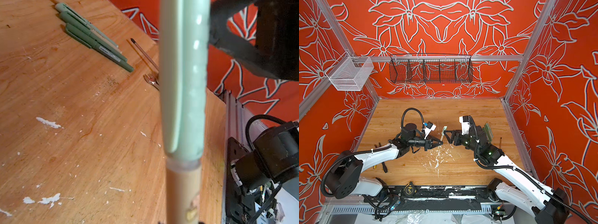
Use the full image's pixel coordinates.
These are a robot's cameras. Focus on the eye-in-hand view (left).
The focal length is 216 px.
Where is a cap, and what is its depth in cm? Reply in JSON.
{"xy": [183, 53], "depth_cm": 5.7}
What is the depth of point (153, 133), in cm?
37.9
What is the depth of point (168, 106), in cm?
6.1
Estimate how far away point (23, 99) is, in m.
0.269
